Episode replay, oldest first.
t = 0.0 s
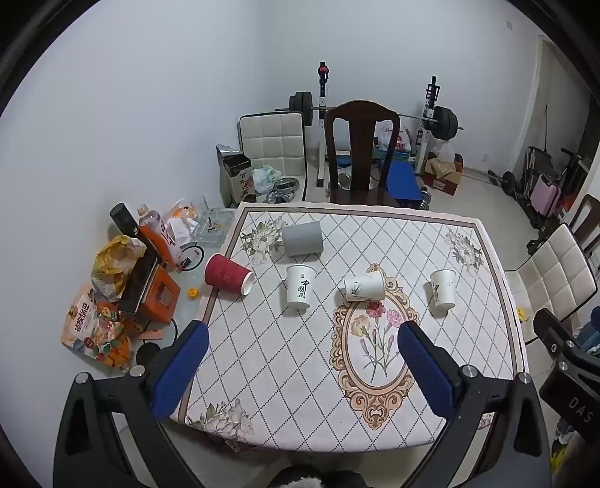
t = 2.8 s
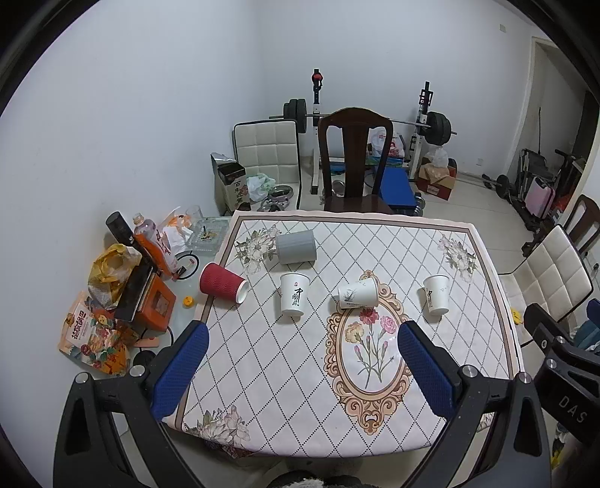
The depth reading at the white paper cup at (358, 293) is 501 millimetres.
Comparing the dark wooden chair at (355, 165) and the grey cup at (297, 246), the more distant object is the dark wooden chair.
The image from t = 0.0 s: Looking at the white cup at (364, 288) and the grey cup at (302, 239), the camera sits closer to the white cup.
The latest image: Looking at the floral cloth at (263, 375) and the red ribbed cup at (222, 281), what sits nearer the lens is the floral cloth.
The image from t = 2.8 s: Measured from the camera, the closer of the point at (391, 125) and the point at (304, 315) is the point at (304, 315).
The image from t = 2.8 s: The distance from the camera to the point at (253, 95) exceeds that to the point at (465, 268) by 920 millimetres.
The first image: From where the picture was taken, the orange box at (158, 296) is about 482 millimetres away.
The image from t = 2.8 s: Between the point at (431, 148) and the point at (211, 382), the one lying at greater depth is the point at (431, 148).
